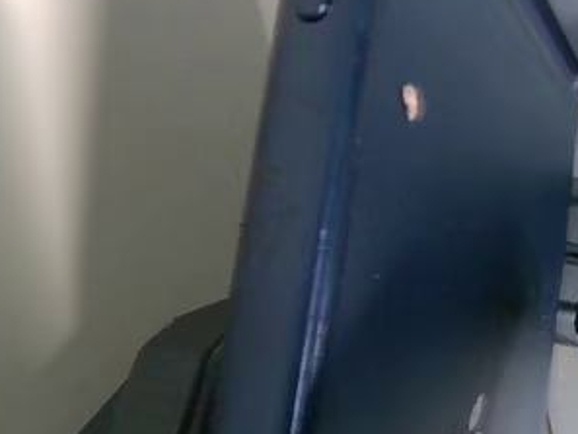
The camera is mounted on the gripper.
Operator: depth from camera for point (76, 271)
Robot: 9.0 centimeters.
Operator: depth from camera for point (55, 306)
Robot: 8.6 centimeters.
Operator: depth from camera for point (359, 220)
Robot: 6.8 centimeters.
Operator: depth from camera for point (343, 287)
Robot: 6.5 centimeters.
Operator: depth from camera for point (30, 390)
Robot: 8.1 centimeters.
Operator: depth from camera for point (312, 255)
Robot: 6.3 centimeters.
